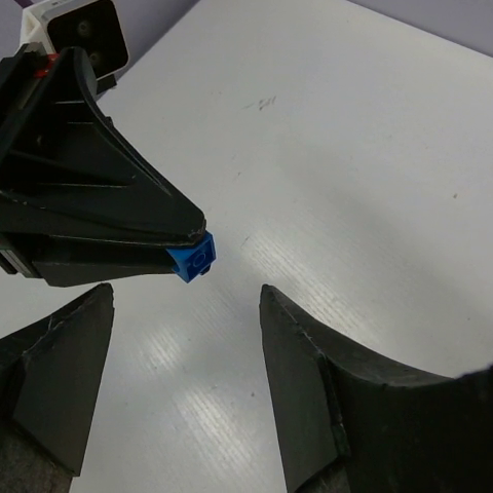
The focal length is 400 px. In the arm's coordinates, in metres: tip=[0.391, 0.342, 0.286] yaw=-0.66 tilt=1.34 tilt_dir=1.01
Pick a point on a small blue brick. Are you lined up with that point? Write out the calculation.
Small blue brick: at (194, 261)
Spot straight below the gripper: (309, 380)
Error right in the picture ≈ 0.005 m, after correcting for the viewing angle (in raw pixels, the point is left of the landing spot)
Error up in the picture ≈ 0.011 m
Picture right, in the arm's axes = (cos(yaw), sin(yaw)) = (cos(-0.66), sin(-0.66)) = (0.790, -0.613)
Picture up, in the arm's axes = (-sin(yaw), cos(yaw)) = (0.613, 0.790)
Move = error right × picture right + error up × picture up = 0.005 × (0.790, -0.613) + 0.011 × (0.613, 0.790) = (0.011, 0.006) m
Target = tip + move = (0.391, 0.342) + (0.011, 0.006) = (0.402, 0.348) m
Length of the move = √(0.011² + 0.006²) = 0.013 m
Lined up (within 0.02 m)? 0.013 < 0.02, so yes
